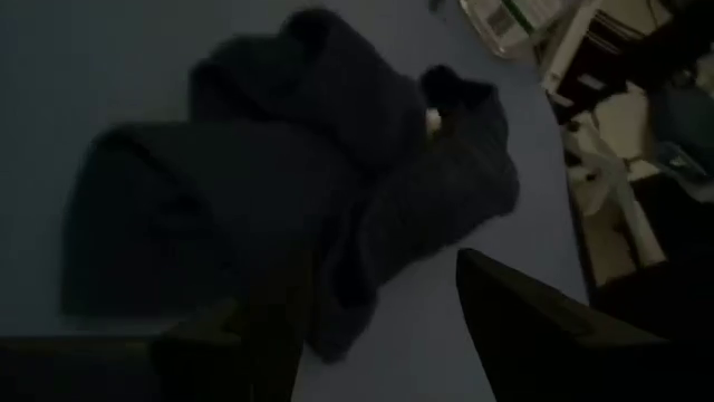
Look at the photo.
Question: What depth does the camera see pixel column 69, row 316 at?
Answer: 146 mm

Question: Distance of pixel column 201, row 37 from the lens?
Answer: 221 mm

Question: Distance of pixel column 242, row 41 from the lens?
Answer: 182 mm

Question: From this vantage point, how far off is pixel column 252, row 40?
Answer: 182 mm

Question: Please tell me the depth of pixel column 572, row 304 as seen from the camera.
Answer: 72 mm

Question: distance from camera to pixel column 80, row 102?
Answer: 176 mm

